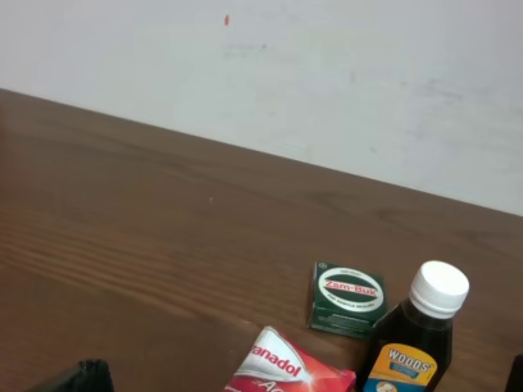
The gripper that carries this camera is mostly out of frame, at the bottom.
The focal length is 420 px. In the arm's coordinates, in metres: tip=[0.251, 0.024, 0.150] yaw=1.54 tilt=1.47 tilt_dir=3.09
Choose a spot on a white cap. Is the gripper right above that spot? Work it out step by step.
White cap: at (439, 294)
Spot straight below the gripper: below the image
Error right in the image: about 0.090 m
Error up in the image: about 0.116 m
Image right, in the arm's axes = (cos(yaw), sin(yaw)) = (cos(1.54), sin(1.54)) = (0.031, 1.000)
Image up, in the arm's axes = (-sin(yaw), cos(yaw)) = (-1.000, 0.031)
Move = error right * image right + error up * image up = 0.090 * (0.031, 1.000) + 0.116 * (-1.000, 0.031) = (-0.113, 0.094) m
Goal = tip + move = (0.251, 0.024) + (-0.113, 0.094) = (0.138, 0.118) m
Distance to move = sqrt((-0.113)^2 + 0.094^2) = 0.147 m
Lined up (within 0.02 m)? 0.147 >= 0.02, so no
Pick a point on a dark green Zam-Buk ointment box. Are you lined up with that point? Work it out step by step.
Dark green Zam-Buk ointment box: at (350, 306)
Spot straight below the gripper: below the image
Error right in the image: about 0.070 m
Error up in the image: about 0.187 m
Image right, in the arm's axes = (cos(yaw), sin(yaw)) = (cos(1.54), sin(1.54)) = (0.031, 1.000)
Image up, in the arm's axes = (-sin(yaw), cos(yaw)) = (-1.000, 0.031)
Move = error right * image right + error up * image up = 0.070 * (0.031, 1.000) + 0.187 * (-1.000, 0.031) = (-0.185, 0.076) m
Goal = tip + move = (0.251, 0.024) + (-0.185, 0.076) = (0.066, 0.100) m
Distance to move = sqrt((-0.185)^2 + 0.076^2) = 0.200 m
Lined up (within 0.02 m)? 0.200 >= 0.02, so no
